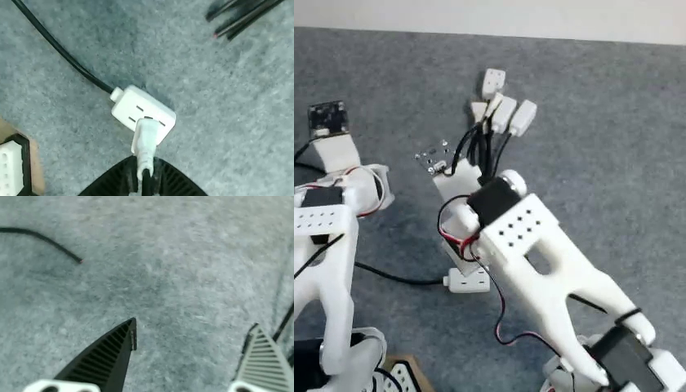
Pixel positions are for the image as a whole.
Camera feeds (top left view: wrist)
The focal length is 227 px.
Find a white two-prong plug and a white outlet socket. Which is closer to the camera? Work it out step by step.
White two-prong plug: pixel (145, 135), depth ≈ 13.3 cm
White outlet socket: pixel (143, 113), depth ≈ 18.4 cm
Comparison: 13.3 < 18.4
Closer to the camera: white two-prong plug
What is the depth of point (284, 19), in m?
0.18
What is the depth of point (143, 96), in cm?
18.1
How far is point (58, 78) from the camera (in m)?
0.19
